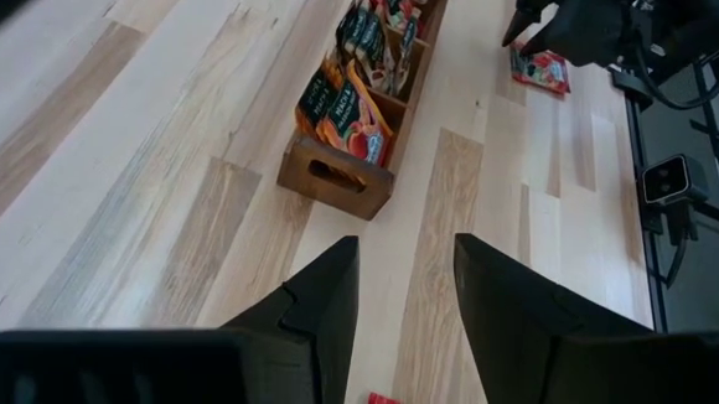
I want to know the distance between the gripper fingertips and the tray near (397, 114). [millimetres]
Around 221 millimeters

